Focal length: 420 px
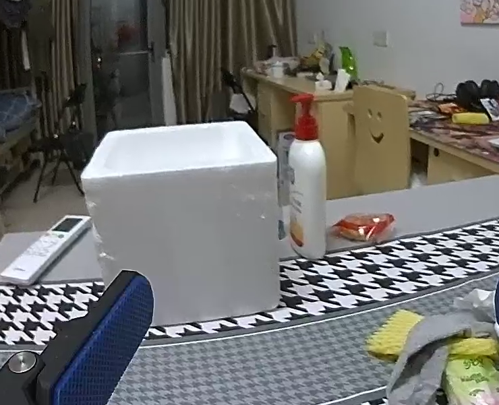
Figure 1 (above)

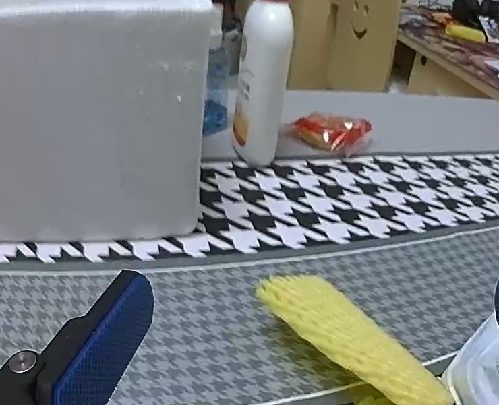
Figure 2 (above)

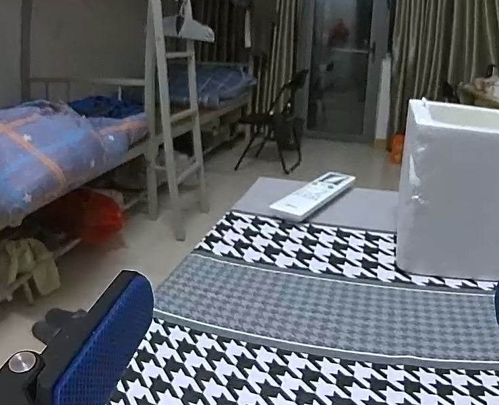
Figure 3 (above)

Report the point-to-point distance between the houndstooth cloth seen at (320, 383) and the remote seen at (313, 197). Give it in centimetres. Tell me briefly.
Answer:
Somewhere around 32.5 cm.
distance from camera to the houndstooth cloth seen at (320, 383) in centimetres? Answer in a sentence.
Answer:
The camera is 27.7 cm from the houndstooth cloth seen at (320, 383).
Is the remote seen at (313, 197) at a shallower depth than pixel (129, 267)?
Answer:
yep
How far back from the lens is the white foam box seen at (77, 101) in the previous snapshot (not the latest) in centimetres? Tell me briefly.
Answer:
21.9 cm or so.
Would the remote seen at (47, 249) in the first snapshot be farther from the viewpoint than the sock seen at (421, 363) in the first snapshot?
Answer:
yep
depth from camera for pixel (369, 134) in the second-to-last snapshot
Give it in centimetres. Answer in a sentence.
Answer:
It's roughly 45.7 cm from the lens.
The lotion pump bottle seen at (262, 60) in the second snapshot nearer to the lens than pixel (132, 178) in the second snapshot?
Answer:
nope
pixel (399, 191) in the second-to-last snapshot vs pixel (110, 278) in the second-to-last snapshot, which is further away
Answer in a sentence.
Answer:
Pixel (399, 191) in the second-to-last snapshot is the more distant one.
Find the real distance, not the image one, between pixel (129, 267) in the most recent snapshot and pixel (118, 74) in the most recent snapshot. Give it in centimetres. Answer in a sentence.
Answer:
It comes to 209.8 cm.
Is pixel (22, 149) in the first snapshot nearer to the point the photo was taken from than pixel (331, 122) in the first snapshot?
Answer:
nope
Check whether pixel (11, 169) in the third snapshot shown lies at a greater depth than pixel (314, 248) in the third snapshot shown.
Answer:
yep
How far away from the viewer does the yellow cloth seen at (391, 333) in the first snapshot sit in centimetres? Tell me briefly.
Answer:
About 34.7 cm.
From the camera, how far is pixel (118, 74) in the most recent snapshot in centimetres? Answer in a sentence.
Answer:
I'd say 331.2 cm.
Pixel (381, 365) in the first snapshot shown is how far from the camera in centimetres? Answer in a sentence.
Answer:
It's 33.2 cm away.
